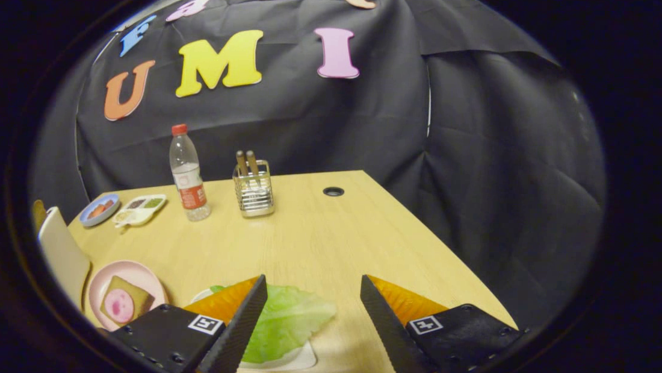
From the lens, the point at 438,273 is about 237 millimeters away.
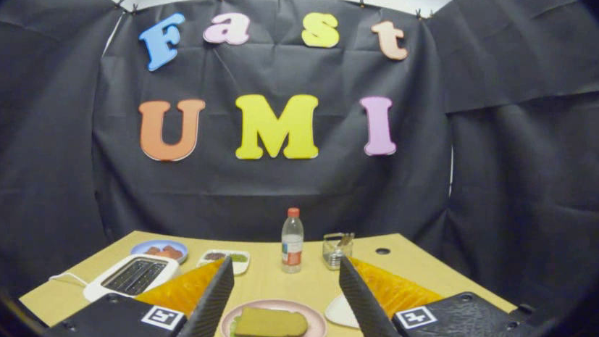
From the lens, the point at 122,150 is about 832 millimeters away.
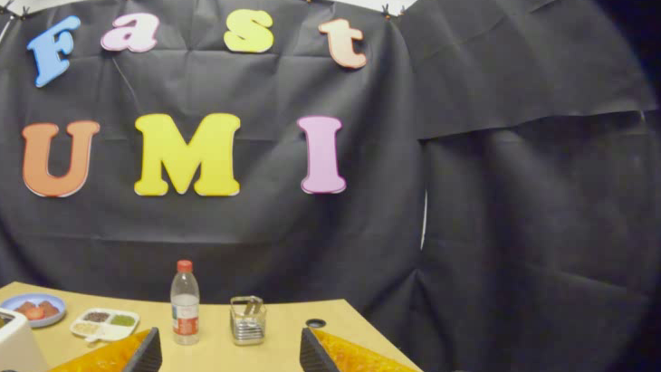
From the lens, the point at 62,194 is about 655 millimeters away.
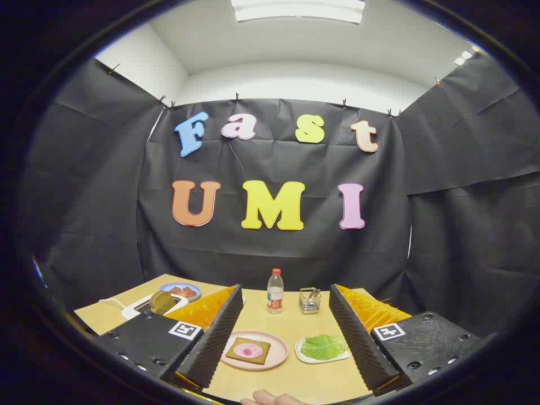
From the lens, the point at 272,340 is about 383 millimeters away.
